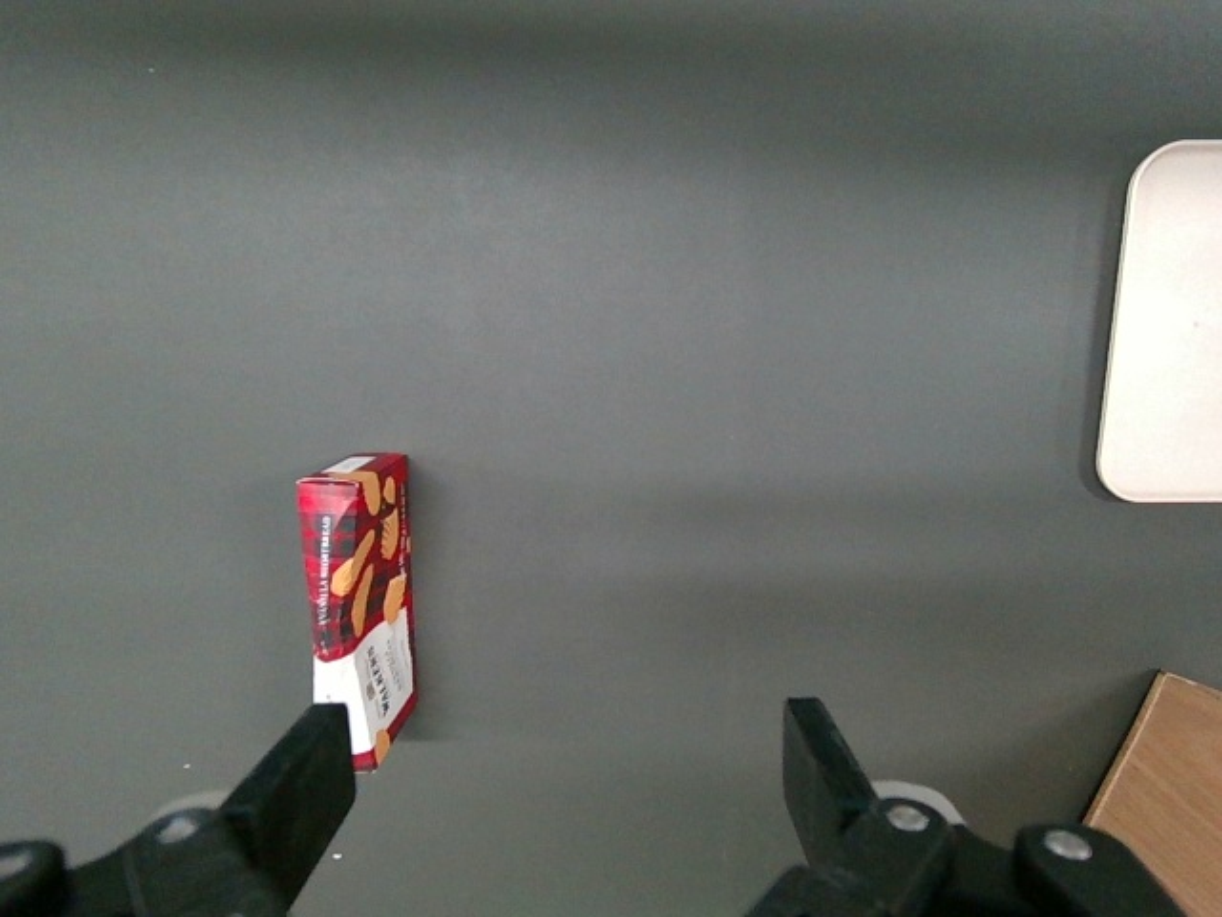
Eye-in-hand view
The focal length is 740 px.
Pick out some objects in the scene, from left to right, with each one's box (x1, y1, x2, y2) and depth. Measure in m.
red cookie box: [298, 453, 416, 770]; 0.454 m
brown wooden block: [1085, 672, 1222, 917]; 0.532 m
white tray: [1098, 141, 1222, 502]; 0.542 m

